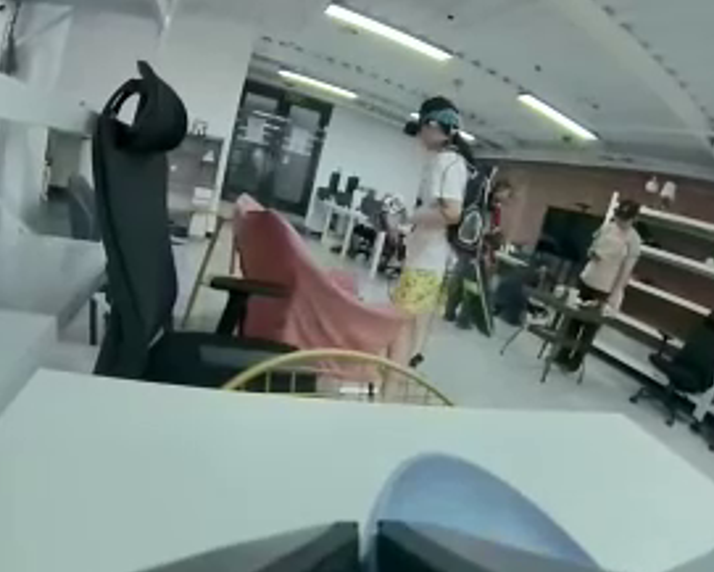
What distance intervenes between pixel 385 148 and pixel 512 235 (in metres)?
2.24

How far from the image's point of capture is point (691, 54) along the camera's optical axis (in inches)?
93.24

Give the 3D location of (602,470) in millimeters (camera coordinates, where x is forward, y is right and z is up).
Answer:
(390, 288, -212)

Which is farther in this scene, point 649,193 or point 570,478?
point 649,193

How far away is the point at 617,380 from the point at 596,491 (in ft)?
13.36

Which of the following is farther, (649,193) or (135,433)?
(649,193)

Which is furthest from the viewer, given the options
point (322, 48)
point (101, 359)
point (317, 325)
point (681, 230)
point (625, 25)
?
point (322, 48)

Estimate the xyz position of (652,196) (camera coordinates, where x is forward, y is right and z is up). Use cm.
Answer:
(415.3, 354.6, 116.6)

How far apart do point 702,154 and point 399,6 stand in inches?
147.51

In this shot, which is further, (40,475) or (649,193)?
(649,193)

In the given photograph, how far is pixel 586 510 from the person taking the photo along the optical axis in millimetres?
315

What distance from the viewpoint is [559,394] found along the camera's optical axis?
2845 millimetres

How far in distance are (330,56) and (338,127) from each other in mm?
993

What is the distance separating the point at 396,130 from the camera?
5.17 meters

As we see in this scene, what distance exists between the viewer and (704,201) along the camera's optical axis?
3727 millimetres

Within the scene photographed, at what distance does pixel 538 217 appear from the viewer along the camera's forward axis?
540.1 centimetres

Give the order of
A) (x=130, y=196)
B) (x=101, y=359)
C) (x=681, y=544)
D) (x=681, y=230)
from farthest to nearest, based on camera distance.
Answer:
(x=681, y=230) → (x=101, y=359) → (x=130, y=196) → (x=681, y=544)

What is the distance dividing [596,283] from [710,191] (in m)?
2.31

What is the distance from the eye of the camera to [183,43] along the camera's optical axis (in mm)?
3976

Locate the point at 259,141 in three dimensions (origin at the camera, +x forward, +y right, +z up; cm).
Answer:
(491.5, -123.0, 184.9)

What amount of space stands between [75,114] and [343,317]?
1.05m

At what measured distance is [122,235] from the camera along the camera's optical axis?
2.180 ft

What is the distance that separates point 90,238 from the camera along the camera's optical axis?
146.6 centimetres
